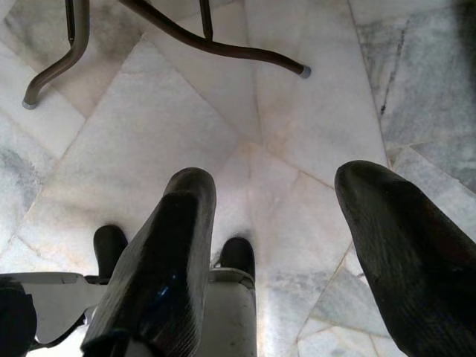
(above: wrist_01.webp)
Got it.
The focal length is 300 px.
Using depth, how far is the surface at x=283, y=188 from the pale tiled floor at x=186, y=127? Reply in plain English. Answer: Measured point to point, the surface at x=283, y=188 and the pale tiled floor at x=186, y=127 are 25.1 cm apart.
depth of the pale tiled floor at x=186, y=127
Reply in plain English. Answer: The pale tiled floor at x=186, y=127 is at a depth of 65.8 cm.
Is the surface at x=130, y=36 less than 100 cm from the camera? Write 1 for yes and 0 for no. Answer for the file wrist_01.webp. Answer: 1
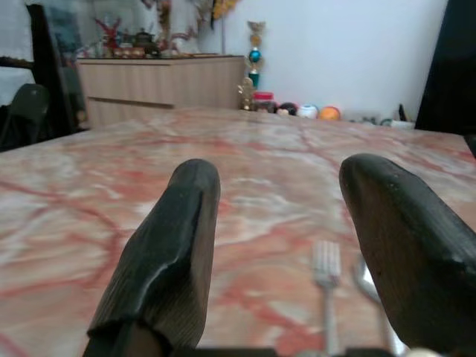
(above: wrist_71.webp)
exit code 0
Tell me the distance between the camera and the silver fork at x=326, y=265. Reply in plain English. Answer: The image puts the silver fork at x=326, y=265 at a depth of 29.8 cm.
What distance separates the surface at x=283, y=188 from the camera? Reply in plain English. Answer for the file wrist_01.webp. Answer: The depth of the surface at x=283, y=188 is 64.0 cm.
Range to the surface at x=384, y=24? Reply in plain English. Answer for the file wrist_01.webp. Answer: The surface at x=384, y=24 has a depth from the camera of 66.6 cm.
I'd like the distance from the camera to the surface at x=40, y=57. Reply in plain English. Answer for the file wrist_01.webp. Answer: The camera is separated from the surface at x=40, y=57 by 67.8 cm.
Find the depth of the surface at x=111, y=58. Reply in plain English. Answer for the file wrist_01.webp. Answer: The surface at x=111, y=58 is at a depth of 67.2 cm.
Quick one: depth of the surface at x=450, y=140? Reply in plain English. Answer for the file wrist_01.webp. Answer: The camera sees the surface at x=450, y=140 at a depth of 63.9 cm.
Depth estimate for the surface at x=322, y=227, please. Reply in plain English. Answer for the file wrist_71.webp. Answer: From the lens, the surface at x=322, y=227 is about 36.1 cm away.
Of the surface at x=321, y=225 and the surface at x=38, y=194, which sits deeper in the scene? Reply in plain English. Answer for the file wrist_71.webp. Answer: Checking the surface at x=321, y=225 against the surface at x=38, y=194, the farther from the camera turns out to be the surface at x=38, y=194.
